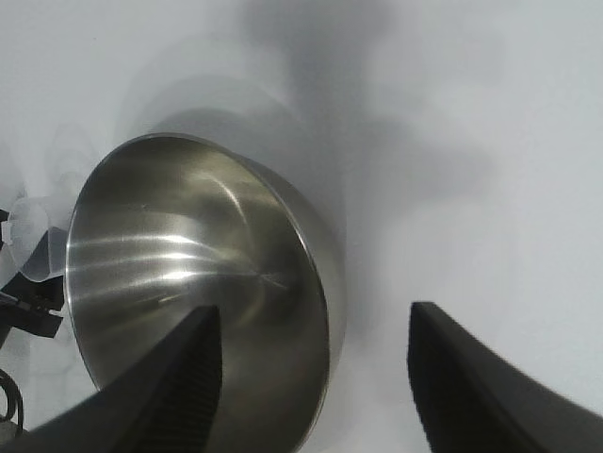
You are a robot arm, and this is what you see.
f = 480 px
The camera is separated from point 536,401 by 0.076 meters.
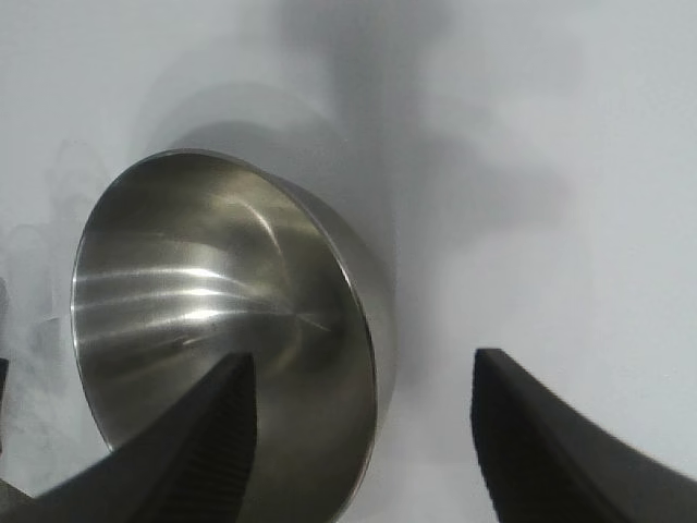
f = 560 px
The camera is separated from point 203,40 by 0.239 meters.
